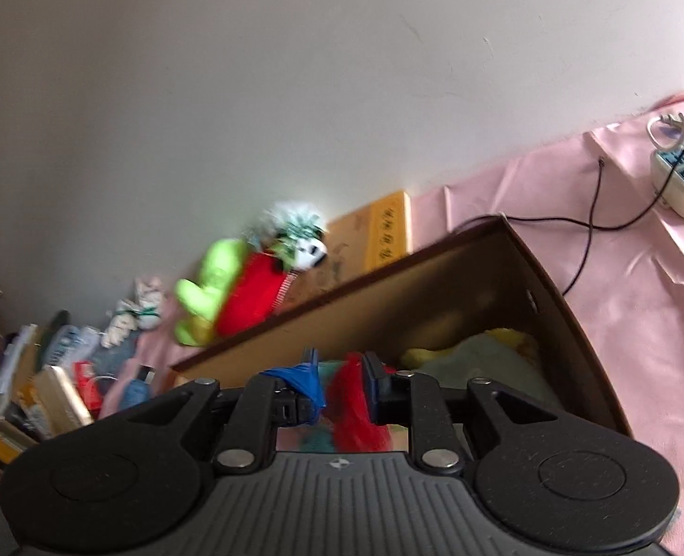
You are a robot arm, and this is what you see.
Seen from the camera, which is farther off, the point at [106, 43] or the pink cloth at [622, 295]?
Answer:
The point at [106, 43] is further.
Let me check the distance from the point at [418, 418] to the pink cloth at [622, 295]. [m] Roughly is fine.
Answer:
Straight line: 0.26 m.
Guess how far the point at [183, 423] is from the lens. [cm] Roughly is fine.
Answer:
About 7 cm from the camera.
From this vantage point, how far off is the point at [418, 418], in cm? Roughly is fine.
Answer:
Somewhere near 7 cm.
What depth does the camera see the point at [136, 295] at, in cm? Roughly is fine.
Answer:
Looks like 76 cm.
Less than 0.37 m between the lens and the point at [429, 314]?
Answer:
yep
